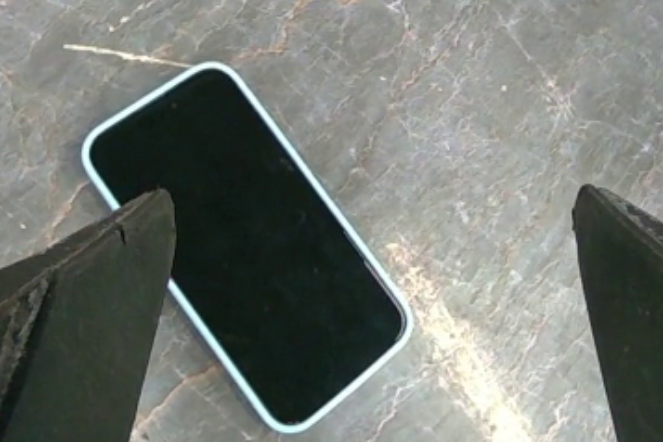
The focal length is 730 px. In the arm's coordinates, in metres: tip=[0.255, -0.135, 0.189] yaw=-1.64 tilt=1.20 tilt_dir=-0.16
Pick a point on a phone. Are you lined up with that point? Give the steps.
Phone: at (279, 283)
Where the gripper would land if lowered vertically: (288, 278)
Offset right in the picture ~ -0.003 m
Offset up in the picture ~ -0.002 m
Picture right, in the arm's axes = (cos(yaw), sin(yaw)) = (cos(-1.64), sin(-1.64)) = (-0.069, -0.998)
Picture up, in the arm's axes = (-sin(yaw), cos(yaw)) = (0.998, -0.069)
Move = offset right * picture right + offset up * picture up = -0.003 * (-0.069, -0.998) + (-0.002) * (0.998, -0.069) = (-0.002, 0.003) m
New position = tip + move = (0.255, -0.135) + (-0.002, 0.003) = (0.253, -0.132) m
Length of the move = sqrt((-0.002)**2 + 0.003**2) = 0.004 m
Lined up (within 0.02 m)? 0.004 < 0.02, so yes
